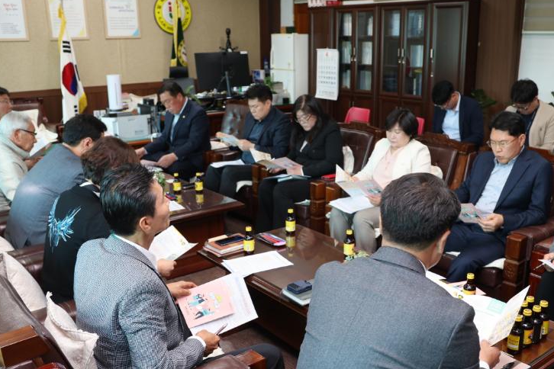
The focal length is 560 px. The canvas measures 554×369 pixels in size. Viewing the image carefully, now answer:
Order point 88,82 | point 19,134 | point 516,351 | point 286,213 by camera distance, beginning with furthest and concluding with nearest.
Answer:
point 88,82
point 286,213
point 19,134
point 516,351

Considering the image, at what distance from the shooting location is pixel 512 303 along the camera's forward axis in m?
1.81

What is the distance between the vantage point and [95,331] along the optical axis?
165 centimetres

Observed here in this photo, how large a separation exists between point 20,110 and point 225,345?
161 inches

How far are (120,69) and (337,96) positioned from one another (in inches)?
110

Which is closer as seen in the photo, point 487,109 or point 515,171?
point 515,171

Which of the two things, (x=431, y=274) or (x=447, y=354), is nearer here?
(x=447, y=354)

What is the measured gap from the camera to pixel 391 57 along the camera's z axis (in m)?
6.43

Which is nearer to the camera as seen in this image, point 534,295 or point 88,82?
point 534,295

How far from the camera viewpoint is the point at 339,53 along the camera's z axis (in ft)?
23.0

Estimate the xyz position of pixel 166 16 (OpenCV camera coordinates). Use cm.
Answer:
(-143, -219, 750)

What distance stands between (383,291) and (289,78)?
6717 millimetres

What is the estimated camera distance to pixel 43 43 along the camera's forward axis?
676 cm

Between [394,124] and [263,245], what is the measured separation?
4.16ft

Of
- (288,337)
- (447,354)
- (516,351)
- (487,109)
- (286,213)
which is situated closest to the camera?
(447,354)

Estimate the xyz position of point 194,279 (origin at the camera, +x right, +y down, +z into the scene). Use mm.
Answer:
(-540, 624, 3687)

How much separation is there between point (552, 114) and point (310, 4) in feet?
13.1

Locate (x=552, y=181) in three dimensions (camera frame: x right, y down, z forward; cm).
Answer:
(162, -2, 320)

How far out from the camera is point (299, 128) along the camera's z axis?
4.68 metres

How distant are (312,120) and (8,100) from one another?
2427mm

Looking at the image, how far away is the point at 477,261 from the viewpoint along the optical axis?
9.50 ft

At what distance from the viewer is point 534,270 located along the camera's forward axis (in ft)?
8.93

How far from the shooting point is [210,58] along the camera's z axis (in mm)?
6860
